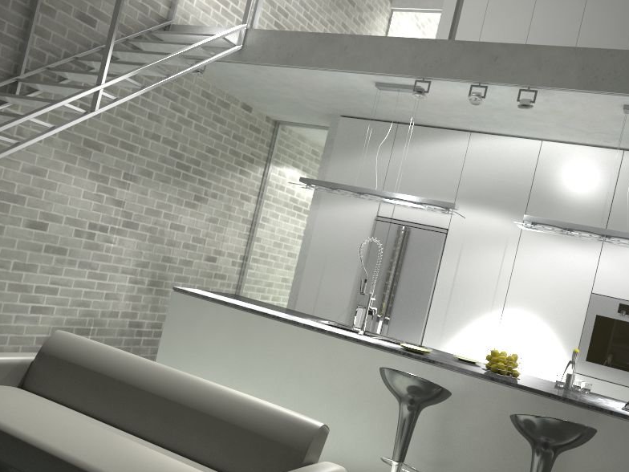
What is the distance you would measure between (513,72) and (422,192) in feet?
6.49

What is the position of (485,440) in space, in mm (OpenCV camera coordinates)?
(1086, 1294, 4468)

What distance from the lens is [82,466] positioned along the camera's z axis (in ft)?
9.42

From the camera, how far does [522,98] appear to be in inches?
202

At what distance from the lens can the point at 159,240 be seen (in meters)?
7.20

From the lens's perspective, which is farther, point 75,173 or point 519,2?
point 519,2

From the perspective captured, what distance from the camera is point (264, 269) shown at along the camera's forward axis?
8408 millimetres

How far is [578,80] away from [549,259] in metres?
1.89

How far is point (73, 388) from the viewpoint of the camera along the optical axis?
150 inches

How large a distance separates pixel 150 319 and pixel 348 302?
204cm

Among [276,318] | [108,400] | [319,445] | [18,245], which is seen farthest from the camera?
[18,245]

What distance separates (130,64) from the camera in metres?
5.54

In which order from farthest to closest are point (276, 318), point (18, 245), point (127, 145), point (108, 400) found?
point (127, 145) > point (18, 245) > point (276, 318) > point (108, 400)

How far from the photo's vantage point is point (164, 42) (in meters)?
6.06

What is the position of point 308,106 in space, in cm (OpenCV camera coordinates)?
(-6, -135, 744)

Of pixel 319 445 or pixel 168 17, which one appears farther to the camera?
pixel 168 17

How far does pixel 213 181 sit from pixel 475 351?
3.33m

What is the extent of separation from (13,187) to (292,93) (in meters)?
2.77

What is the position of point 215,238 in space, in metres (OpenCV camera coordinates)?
(-1.11, 0.03, 8.00)

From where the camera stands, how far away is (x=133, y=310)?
7.05m

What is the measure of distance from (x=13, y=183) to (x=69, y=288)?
1.13 meters

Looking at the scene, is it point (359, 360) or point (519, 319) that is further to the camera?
point (519, 319)

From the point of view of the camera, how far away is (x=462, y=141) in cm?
682
